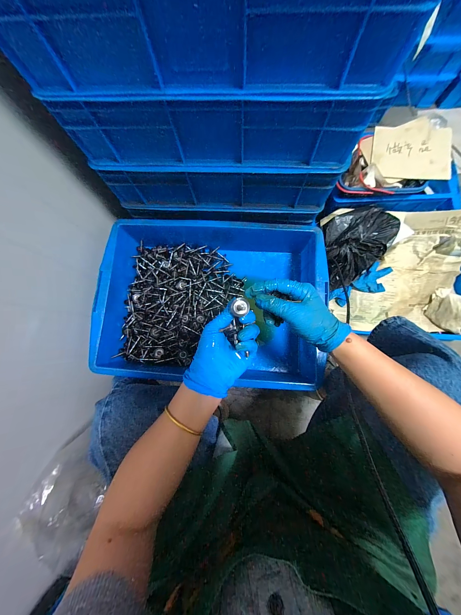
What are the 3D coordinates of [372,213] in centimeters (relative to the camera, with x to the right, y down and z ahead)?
(39.2, -26.0, 57.4)

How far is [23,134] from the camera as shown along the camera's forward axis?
0.348 m

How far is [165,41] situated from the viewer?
0.750 feet

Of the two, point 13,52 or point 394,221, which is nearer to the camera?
point 13,52

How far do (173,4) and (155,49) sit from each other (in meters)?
0.041

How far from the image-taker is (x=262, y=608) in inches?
7.19

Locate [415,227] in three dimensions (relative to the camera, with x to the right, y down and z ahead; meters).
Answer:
(0.572, -0.247, 0.643)

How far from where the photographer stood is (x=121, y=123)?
0.325 meters

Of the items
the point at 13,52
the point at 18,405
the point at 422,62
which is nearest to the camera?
the point at 13,52

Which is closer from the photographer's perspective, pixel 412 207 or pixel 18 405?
pixel 18 405

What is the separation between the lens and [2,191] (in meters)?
0.342

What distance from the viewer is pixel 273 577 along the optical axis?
197mm

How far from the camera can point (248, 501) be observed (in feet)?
1.045

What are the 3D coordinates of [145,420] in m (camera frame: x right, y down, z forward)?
(-0.127, 0.169, 0.312)

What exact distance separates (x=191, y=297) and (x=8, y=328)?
13.85 inches

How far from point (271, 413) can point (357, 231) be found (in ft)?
2.033

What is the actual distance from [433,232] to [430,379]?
0.586 meters

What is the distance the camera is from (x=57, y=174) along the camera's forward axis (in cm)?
41.7

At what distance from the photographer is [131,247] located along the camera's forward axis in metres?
0.538

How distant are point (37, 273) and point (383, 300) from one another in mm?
882

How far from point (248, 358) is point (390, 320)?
0.356 m

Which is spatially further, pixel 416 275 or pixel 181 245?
pixel 416 275

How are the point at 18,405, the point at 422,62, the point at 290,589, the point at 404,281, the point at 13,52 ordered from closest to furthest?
the point at 290,589, the point at 13,52, the point at 18,405, the point at 404,281, the point at 422,62
